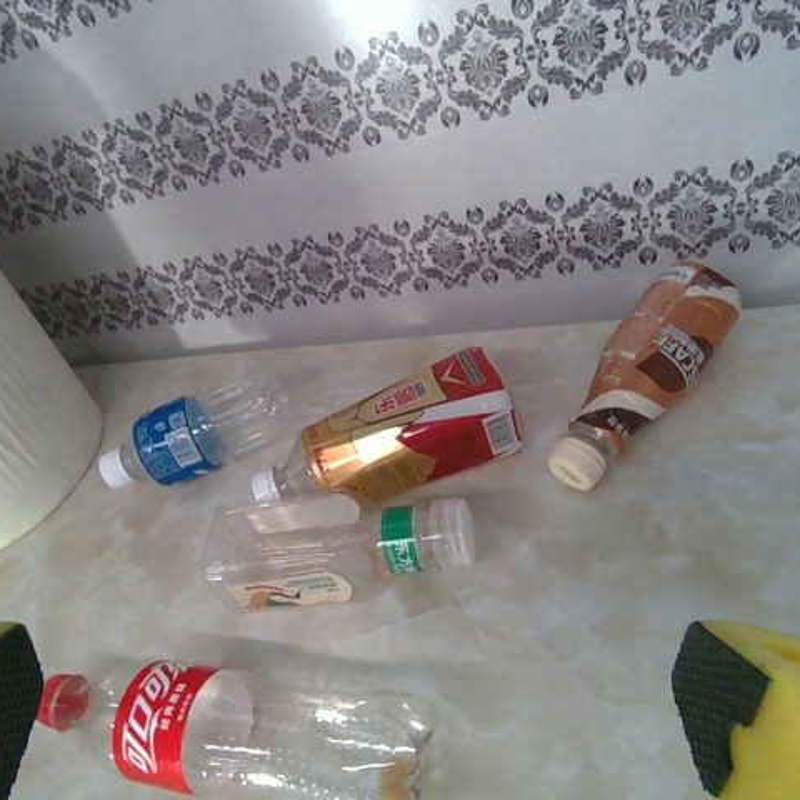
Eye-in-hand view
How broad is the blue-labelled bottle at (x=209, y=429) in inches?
2.5 inches
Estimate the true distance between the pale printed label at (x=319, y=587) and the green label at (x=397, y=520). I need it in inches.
2.4 inches
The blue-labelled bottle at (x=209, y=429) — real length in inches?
6.4 inches
